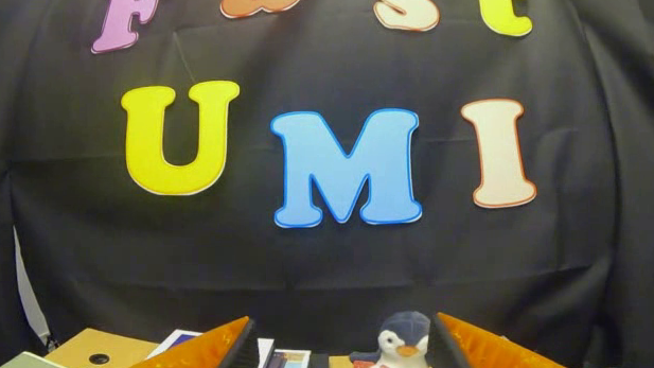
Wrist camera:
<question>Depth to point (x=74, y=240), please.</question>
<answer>Looks like 0.833 m.</answer>
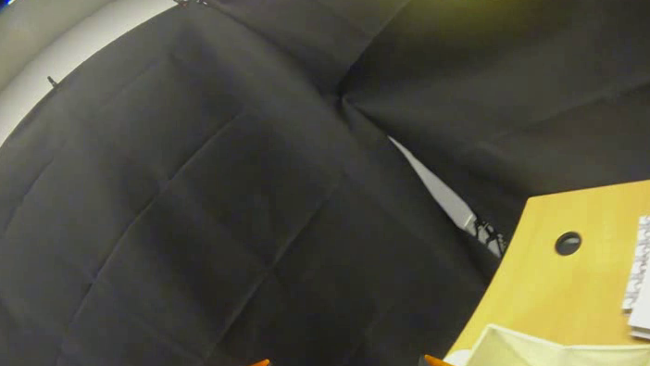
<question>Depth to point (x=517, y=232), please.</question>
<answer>Looks like 0.589 m.</answer>
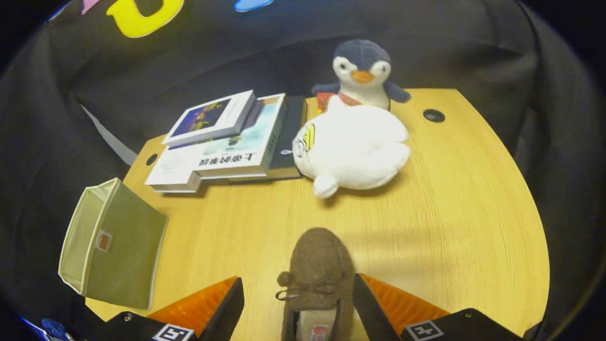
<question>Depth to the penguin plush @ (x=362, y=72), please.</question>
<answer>Looks like 0.320 m.</answer>
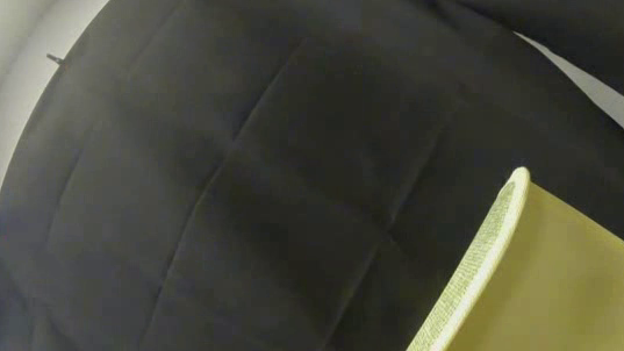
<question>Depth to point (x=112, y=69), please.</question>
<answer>Looks like 0.928 m.</answer>
